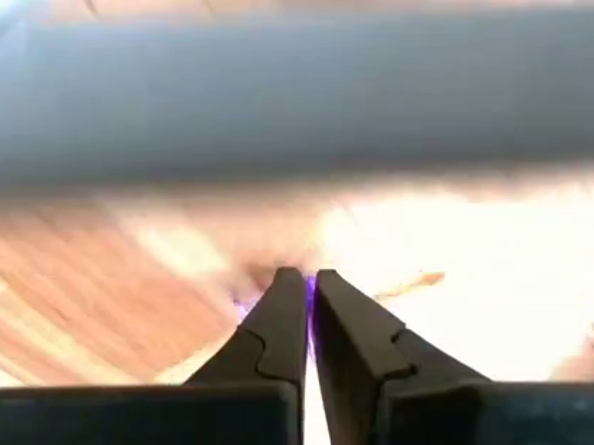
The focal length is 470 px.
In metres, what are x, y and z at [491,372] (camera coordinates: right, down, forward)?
(0.054, 0.042, 0.133)

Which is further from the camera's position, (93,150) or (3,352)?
(3,352)

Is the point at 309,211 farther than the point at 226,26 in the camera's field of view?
Yes

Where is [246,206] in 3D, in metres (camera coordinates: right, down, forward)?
(-0.011, -0.004, 0.102)

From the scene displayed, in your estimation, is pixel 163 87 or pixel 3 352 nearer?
pixel 163 87

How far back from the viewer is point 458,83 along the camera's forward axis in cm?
9.1

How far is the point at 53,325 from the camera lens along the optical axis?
118 mm

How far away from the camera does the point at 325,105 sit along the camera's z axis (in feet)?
0.30

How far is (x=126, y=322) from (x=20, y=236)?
3.4 cm

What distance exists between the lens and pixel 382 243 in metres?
0.11

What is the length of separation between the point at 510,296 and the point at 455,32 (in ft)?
0.22

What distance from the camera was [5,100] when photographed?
0.09 meters

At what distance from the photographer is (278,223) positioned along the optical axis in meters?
0.10

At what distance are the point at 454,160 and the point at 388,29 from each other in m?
0.03

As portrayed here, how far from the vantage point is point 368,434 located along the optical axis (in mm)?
65

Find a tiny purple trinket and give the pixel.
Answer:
(311,292)

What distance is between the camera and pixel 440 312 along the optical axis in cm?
12.1
